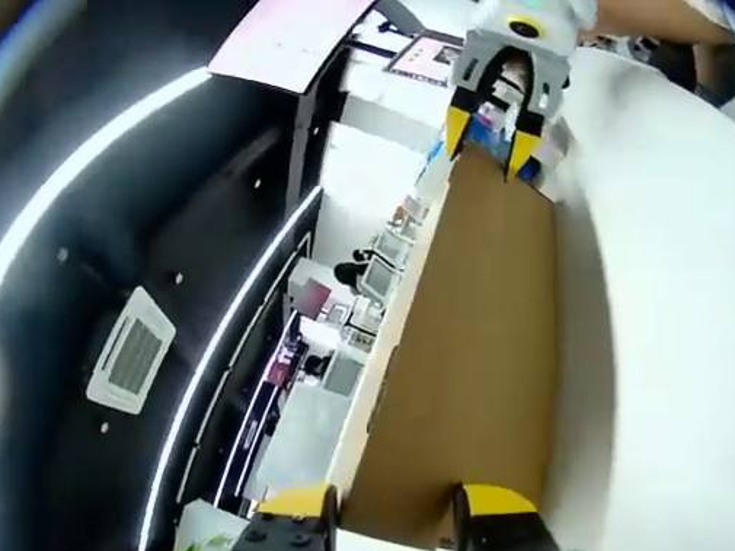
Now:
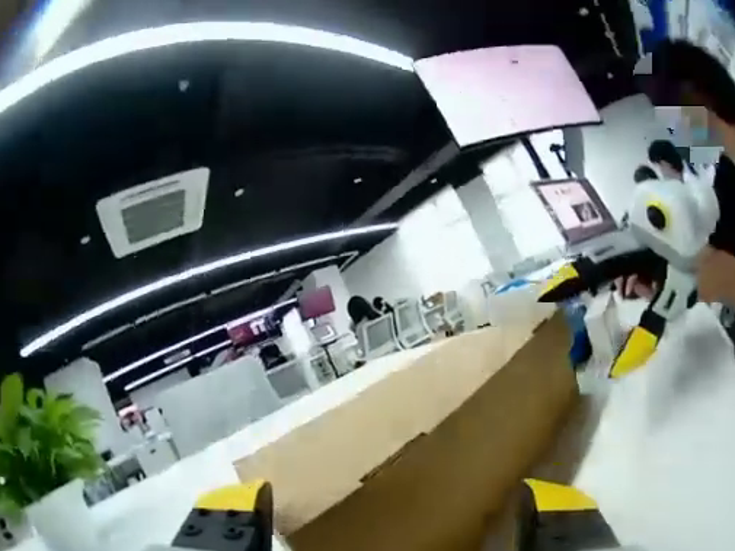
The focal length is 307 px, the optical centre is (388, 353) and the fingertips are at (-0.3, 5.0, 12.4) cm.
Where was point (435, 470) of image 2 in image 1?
[445, 377]
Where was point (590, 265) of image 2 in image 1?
[467, 94]
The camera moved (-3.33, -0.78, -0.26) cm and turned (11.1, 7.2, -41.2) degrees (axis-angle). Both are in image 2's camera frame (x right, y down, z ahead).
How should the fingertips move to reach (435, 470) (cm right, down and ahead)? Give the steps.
In image 1: (445, 377)
Lens distortion: small
With the camera's turn undone = (445, 377) rotated by (-11.1, -7.2, 41.2) degrees = (359, 453)
Disparity in x = 359 − 435 = -76 px
Pixels from centre = 359 − 388 = -29 px
Depth = (focal length × move right − pixels from centre × move ahead) / disparity = (307 × (-3.33) − (-29) × (-0.26)) / (-76) = (-1022.31 − 7.54) / (-76) = -1029.85 / (-76) = 13.6 cm
Right of the camera ≈ 2.2 cm
Down from the camera ≈ 5.5 cm
Offset = (right, down, depth) − fingertips = (2.2, 5.5, 13.6) − (-0.3, 5.0, 12.4) = (2.5, 0.5, 1.2) cm
Would the fingertips close on that exact spot? maybe
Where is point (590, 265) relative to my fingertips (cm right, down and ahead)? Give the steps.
In image 1: (467, 94)
Lens distortion: too large to triangulate
Depth by eye ≈ 22.9 cm
Right of the camera ≈ 18.5 cm
Down from the camera ≈ -8.1 cm
Offset = (right, down, depth) − fingertips = (18.5, -8.1, 22.9) − (-0.3, 5.0, 12.4) = (18.8, -13.1, 10.5) cm
Would the fingertips close on that exact spot? no
